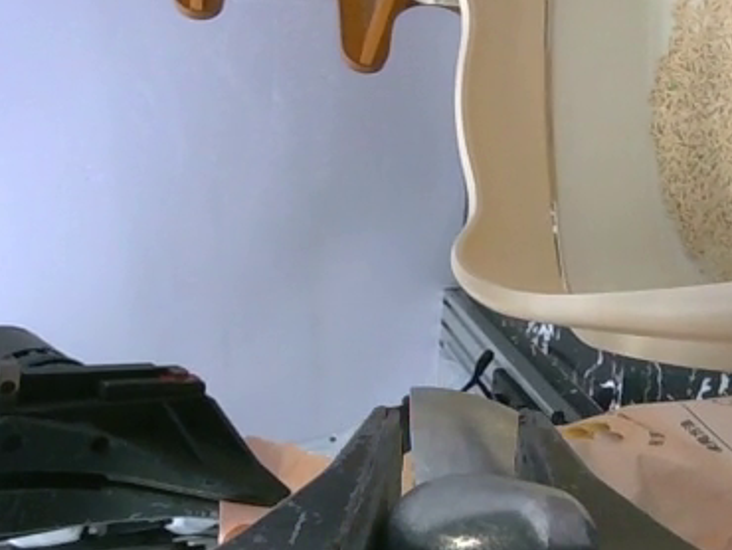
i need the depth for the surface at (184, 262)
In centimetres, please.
90.6 cm.

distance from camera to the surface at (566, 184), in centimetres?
48.2 cm.

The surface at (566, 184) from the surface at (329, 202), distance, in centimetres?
46.4 cm.

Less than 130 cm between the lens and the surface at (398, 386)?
Yes.

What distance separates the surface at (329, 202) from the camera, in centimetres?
91.4 cm.

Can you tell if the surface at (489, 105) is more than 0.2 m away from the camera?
Yes.

